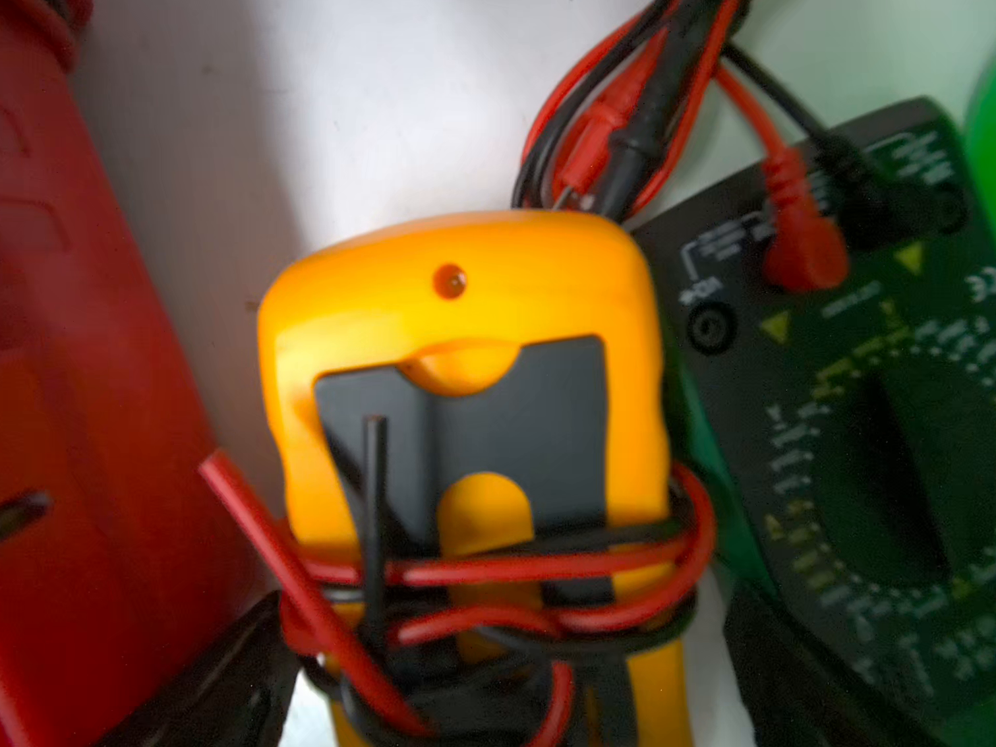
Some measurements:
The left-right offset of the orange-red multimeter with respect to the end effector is 0.6 centimetres to the left.
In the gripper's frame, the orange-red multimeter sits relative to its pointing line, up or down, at 6.2 centimetres up.
